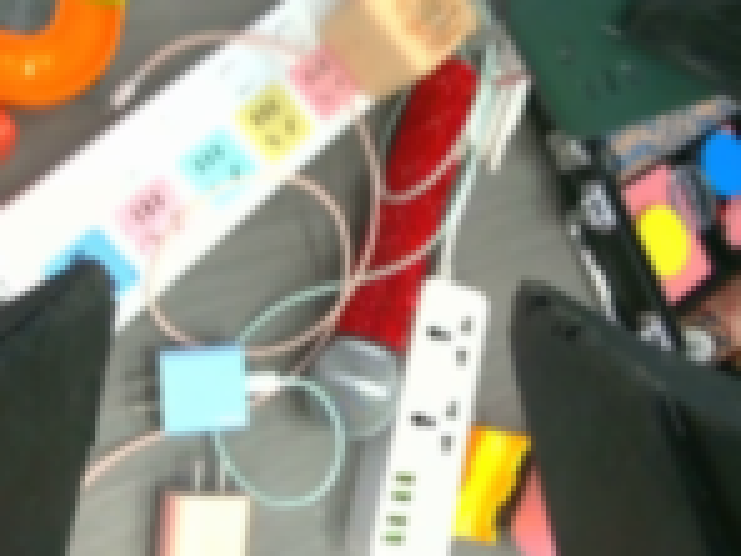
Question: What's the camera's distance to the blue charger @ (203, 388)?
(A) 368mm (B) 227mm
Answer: A

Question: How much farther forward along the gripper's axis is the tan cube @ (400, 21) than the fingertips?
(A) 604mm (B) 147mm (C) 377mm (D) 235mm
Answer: D

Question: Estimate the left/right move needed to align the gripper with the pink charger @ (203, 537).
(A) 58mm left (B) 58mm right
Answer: A

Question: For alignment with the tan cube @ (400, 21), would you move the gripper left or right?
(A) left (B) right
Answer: B

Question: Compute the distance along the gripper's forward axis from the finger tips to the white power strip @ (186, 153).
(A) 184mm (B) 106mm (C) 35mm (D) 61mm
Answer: A

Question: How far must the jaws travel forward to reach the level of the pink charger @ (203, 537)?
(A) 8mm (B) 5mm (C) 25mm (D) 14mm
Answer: C

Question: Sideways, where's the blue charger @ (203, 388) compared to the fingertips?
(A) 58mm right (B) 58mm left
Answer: B

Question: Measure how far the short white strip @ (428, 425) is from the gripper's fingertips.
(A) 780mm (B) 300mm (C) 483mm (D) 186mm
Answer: B

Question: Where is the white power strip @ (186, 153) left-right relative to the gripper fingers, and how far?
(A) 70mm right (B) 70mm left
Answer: B

